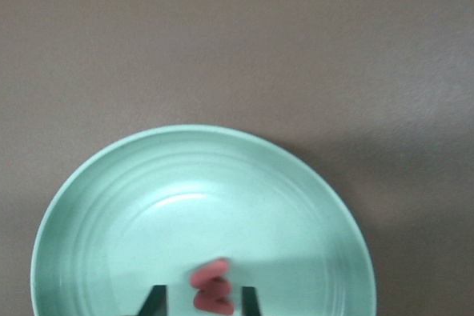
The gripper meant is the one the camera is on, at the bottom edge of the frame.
For this image, determine the depth of the green plate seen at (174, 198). (in m) Digits only.
0.192
is the green plate left of the jaws
Yes
